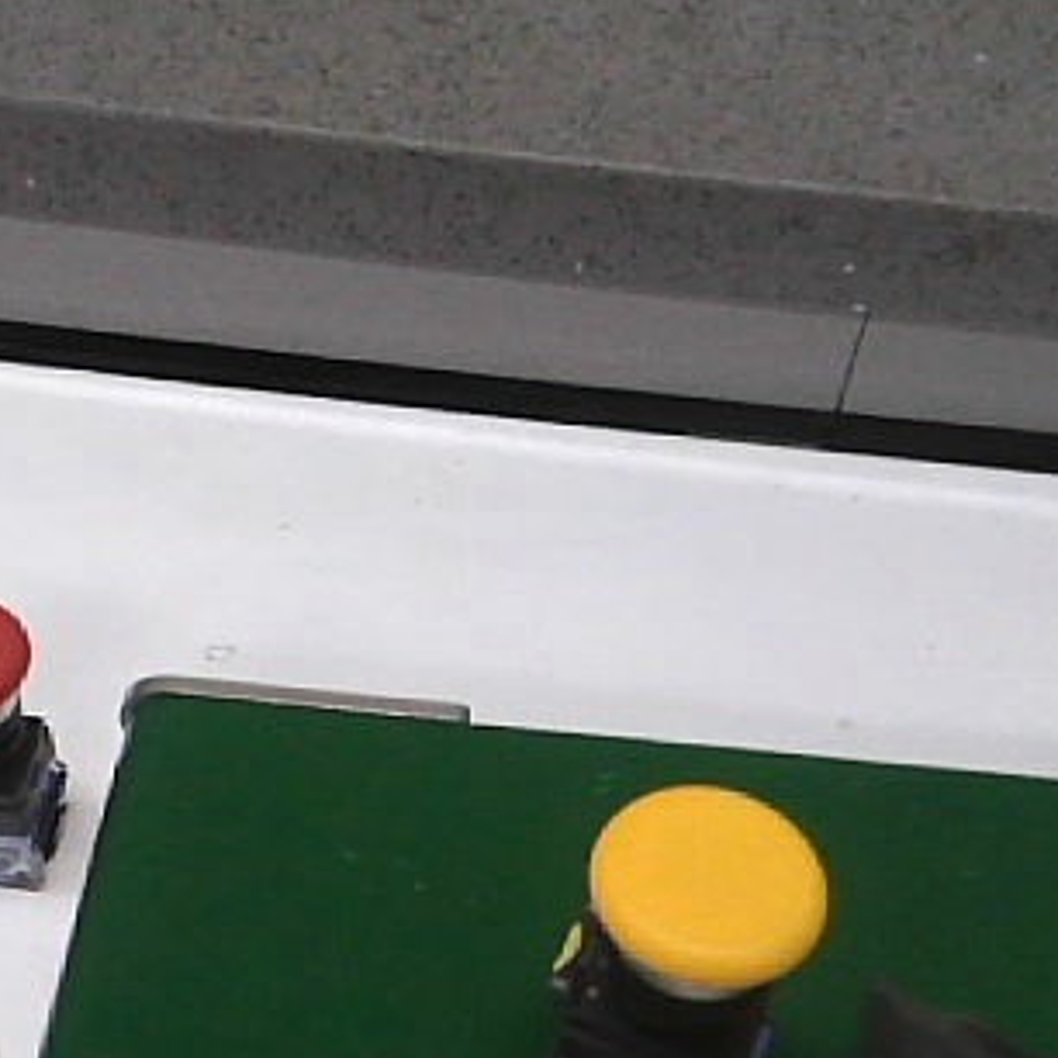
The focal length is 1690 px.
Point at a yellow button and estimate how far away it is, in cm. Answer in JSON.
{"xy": [710, 886], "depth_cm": 27.3}
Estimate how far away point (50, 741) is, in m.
0.432
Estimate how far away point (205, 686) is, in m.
0.391
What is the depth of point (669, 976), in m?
0.272
